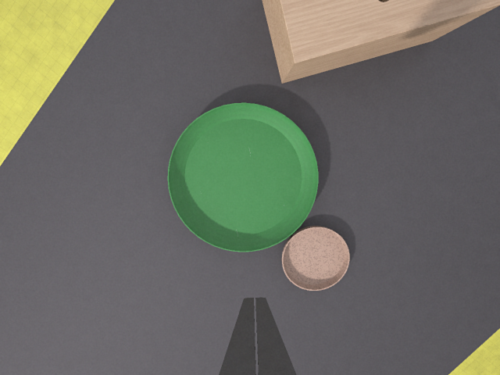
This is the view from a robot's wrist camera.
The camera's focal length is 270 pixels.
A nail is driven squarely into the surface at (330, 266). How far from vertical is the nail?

0 deg.

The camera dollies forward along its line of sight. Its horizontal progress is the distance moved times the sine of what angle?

10 deg.

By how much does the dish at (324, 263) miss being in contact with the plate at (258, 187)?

9 mm.

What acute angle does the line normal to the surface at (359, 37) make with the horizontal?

90 deg.

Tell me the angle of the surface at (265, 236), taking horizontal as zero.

41 deg.

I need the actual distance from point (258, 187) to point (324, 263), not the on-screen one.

116 mm.

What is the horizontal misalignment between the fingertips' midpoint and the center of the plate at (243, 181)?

30 mm.

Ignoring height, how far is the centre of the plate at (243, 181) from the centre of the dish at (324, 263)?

119 mm.

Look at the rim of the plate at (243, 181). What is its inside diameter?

150 mm.

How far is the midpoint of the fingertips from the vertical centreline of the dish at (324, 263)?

94 mm.

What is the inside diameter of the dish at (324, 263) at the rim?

72 mm.

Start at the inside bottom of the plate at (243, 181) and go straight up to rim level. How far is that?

15 mm.

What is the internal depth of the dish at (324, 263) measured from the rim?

9 mm.

